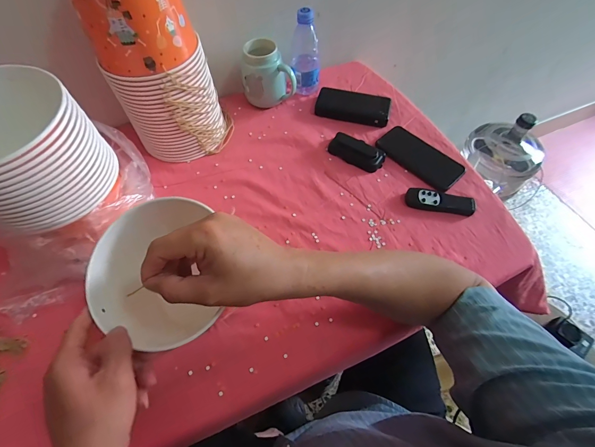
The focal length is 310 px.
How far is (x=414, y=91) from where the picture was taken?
1370 mm

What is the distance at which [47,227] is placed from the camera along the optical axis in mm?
365

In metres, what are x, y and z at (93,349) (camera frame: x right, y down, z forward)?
(-0.200, 0.124, 0.300)

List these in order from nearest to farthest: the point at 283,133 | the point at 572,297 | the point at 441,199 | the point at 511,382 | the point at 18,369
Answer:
the point at 511,382
the point at 18,369
the point at 441,199
the point at 283,133
the point at 572,297

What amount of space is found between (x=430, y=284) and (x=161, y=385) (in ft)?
1.179

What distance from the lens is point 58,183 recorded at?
36.8cm

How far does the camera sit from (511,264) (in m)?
0.491

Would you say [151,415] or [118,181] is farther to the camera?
[118,181]

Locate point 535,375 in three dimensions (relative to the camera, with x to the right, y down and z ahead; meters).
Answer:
(0.202, 0.129, 0.260)

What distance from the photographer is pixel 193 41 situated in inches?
19.42

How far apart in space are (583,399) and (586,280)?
5.098 ft

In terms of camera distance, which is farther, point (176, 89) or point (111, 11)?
point (176, 89)

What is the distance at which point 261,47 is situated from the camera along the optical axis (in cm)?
61.1

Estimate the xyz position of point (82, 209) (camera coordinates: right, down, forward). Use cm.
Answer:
(-27.3, -1.8, 38.9)

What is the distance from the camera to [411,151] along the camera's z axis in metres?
0.598

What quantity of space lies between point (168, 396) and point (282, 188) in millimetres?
361

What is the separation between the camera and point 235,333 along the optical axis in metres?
0.435

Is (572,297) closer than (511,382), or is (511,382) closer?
(511,382)

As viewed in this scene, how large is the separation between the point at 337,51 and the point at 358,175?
35.6 centimetres

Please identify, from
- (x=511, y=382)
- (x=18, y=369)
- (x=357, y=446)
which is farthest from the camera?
(x=18, y=369)

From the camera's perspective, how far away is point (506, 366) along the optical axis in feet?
0.904

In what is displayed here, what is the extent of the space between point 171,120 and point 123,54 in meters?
0.114

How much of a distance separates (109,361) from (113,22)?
0.408 meters
